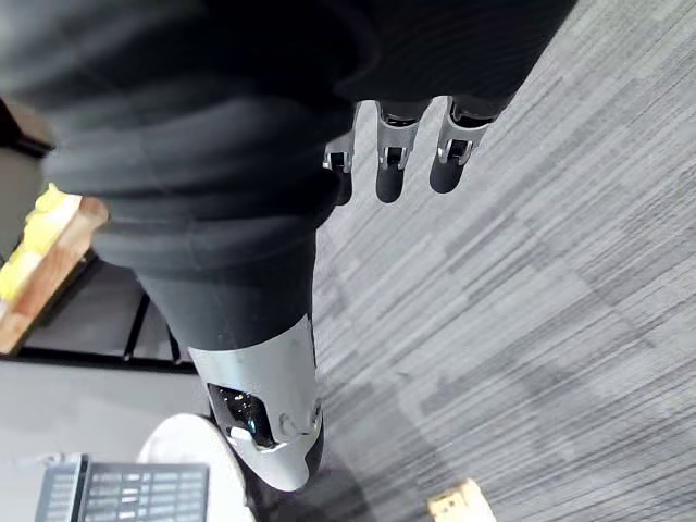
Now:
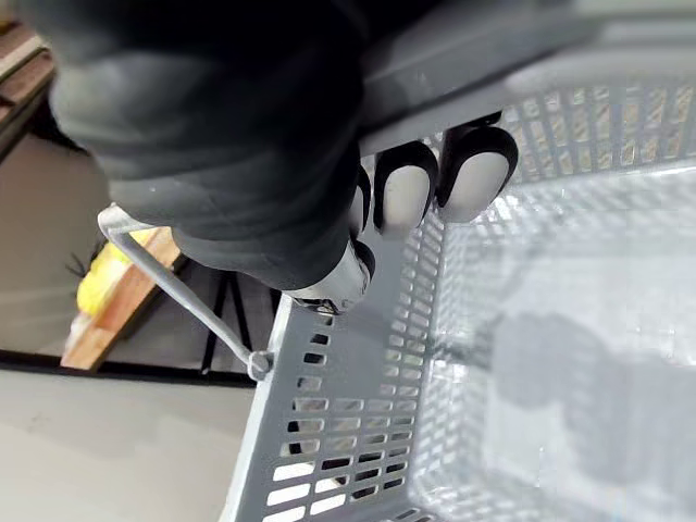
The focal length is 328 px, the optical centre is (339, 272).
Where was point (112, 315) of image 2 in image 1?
[29, 302]
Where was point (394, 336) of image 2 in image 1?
hidden
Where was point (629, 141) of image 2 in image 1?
hidden
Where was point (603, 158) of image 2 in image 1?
hidden
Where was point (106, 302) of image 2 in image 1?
[22, 289]
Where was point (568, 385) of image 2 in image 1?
hidden
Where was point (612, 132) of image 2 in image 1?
hidden
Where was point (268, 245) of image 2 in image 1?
on the gripper
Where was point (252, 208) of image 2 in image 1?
on the gripper
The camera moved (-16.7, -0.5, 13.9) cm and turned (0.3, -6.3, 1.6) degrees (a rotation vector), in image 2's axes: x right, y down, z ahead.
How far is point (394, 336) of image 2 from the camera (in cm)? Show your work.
Same point in image 1: hidden, so can't triangulate
Depth by eye ≈ 26.9 cm
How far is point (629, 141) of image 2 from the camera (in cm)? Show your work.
Same point in image 1: hidden, so can't triangulate
Depth by eye ≈ 22.2 cm
